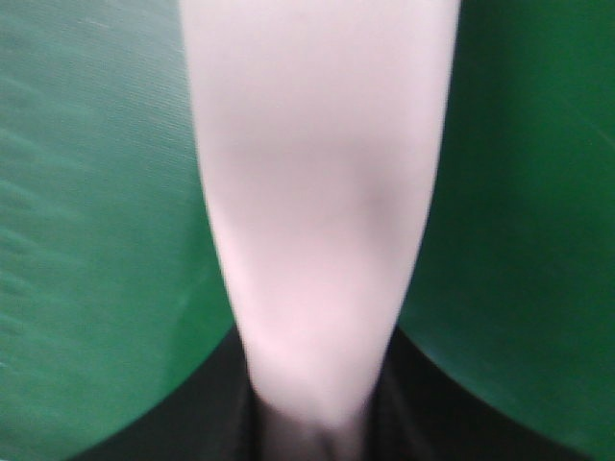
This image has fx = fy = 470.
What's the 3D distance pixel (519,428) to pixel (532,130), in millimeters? 128 millimeters
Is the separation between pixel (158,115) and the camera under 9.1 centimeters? nope
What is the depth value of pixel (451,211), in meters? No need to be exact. 0.18 meters
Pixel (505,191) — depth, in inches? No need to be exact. 7 inches
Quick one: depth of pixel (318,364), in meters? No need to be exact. 0.08 meters
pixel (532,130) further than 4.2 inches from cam yep
